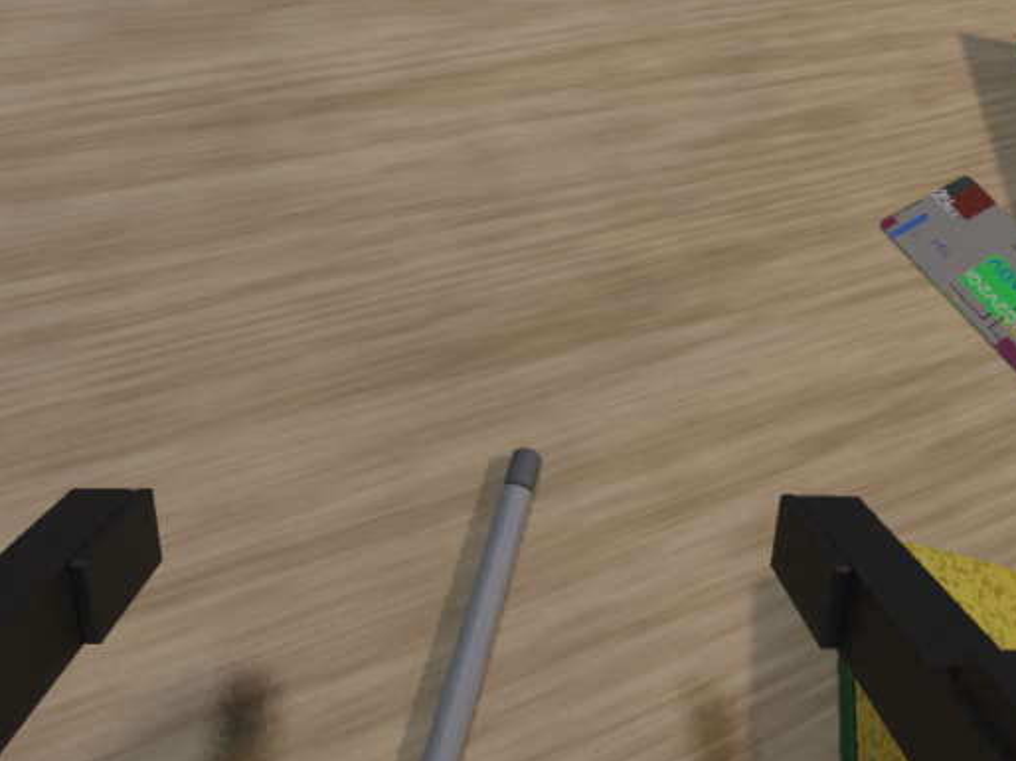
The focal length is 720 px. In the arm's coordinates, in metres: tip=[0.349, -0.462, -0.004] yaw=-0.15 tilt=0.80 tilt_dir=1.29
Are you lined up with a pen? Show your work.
Pen: at (477, 631)
Going straight down, the gripper lands at: (430, 602)
Error right in the image ≈ 0.010 m
Error up in the image ≈ -0.008 m
Image right, in the arm's axes = (cos(yaw), sin(yaw)) = (cos(-0.15), sin(-0.15)) = (0.989, -0.149)
Image up, in the arm's axes = (-sin(yaw), cos(yaw)) = (0.149, 0.989)
Move = error right · image right + error up · image up = 0.010 · (0.989, -0.149) + (-0.008) · (0.149, 0.989) = (0.009, -0.009) m
New position = tip + move = (0.349, -0.462) + (0.009, -0.009) = (0.358, -0.471) m
Distance to move = √(0.009² + (-0.009)²) = 0.013 m
Lined up (within 0.02 m)? 0.013 < 0.02, so yes
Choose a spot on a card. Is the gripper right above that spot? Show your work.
Card: at (1015, 293)
Going straight down, the gripper lands at: (430, 602)
Error right in the image ≈ 0.199 m
Error up in the image ≈ 0.108 m
Image right, in the arm's axes = (cos(yaw), sin(yaw)) = (cos(-0.15), sin(-0.15)) = (0.989, -0.149)
Image up, in the arm's axes = (-sin(yaw), cos(yaw)) = (0.149, 0.989)
Move = error right · image right + error up · image up = 0.199 · (0.989, -0.149) + 0.108 · (0.149, 0.989) = (0.213, 0.077) m
New position = tip + move = (0.349, -0.462) + (0.213, 0.077) = (0.562, -0.385) m
Distance to move = √(0.213² + 0.077²) = 0.226 m
Lined up (within 0.02 m)? 0.226 ≥ 0.02, so no
